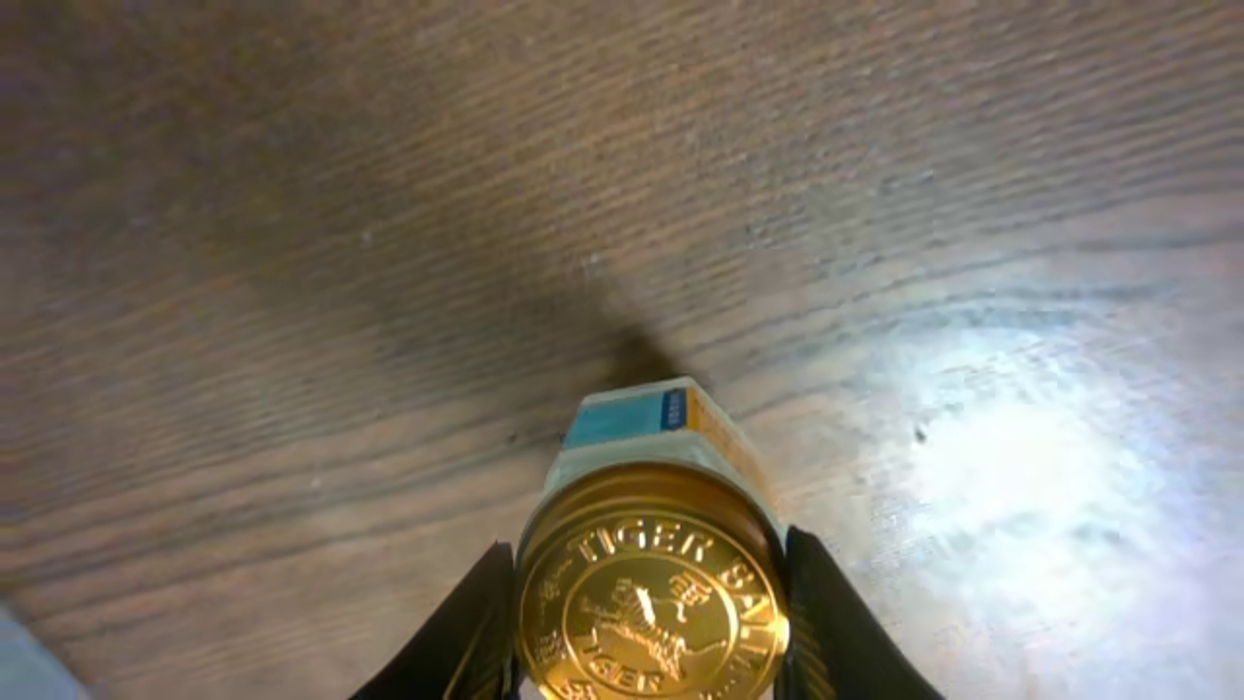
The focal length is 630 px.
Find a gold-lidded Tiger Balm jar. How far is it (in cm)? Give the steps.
Pixel: (650, 551)
Endpoints: (522, 541), (781, 537)
Size in the image = √((781 - 522)² + (541 - 537)²) = 259 px
True size ≈ 3.3 cm
Distance from the camera = focal length × true size / size in the image = 630 × 3.3 / 259 = 8.0 cm
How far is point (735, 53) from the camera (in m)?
0.116
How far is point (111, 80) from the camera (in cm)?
12.0
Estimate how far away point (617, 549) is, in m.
0.077
